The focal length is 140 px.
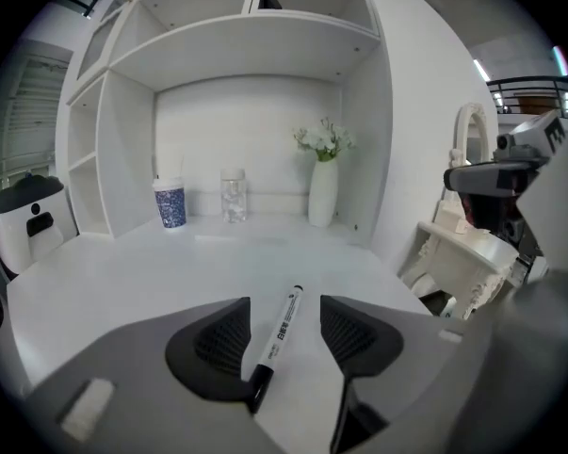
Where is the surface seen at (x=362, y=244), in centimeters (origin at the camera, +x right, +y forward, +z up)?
(19.4, 32.4, -4.3)

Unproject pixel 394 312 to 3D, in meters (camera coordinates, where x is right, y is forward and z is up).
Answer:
(0.059, 0.057, -0.046)

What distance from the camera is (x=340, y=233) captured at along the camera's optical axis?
36.8cm

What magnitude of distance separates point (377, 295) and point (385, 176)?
0.228 meters

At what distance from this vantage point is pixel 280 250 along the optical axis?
0.284 meters

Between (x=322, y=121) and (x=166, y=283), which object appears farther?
(x=322, y=121)

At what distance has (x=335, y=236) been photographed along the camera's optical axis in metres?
0.347

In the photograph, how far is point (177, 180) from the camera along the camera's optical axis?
32.0 centimetres

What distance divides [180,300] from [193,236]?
0.200m

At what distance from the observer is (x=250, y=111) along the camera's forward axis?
391 millimetres

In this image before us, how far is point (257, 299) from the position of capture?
17.0 cm

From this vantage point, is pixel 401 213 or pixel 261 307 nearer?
pixel 261 307

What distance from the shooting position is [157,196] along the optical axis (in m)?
0.295

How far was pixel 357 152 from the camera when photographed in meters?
0.336

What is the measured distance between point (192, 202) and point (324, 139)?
478 millimetres

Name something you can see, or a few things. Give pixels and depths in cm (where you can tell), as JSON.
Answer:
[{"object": "counter", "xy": [130, 272]}, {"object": "marker", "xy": [281, 332], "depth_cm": 11.7}]

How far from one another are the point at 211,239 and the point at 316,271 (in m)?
0.241

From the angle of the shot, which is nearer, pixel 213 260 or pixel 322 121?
pixel 213 260
